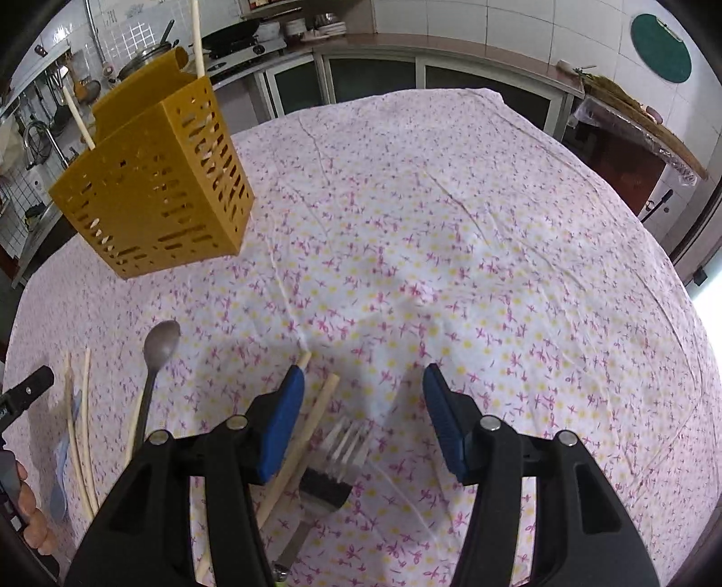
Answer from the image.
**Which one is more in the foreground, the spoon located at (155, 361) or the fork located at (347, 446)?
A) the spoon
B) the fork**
B

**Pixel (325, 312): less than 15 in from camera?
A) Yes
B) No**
A

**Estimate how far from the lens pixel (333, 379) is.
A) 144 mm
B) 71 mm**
A

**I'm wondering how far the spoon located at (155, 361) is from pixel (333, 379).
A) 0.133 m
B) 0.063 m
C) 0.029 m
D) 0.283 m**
A

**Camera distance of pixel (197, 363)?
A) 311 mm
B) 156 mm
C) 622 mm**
B

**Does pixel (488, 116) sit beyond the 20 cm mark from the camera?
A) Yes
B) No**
A

